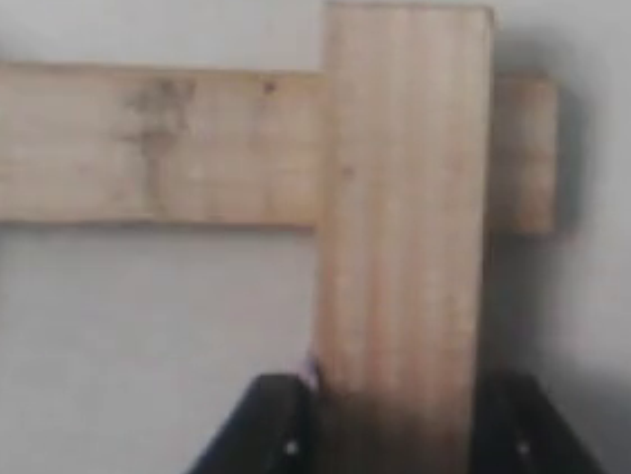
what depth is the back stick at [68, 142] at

~0.112 m

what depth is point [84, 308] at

~0.134 m

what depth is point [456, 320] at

~0.105 m

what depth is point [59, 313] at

~0.134 m

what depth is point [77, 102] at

~0.111 m

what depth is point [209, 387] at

~0.133 m

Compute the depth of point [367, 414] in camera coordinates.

~0.107 m

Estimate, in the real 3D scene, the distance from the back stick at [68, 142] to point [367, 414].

~0.040 m

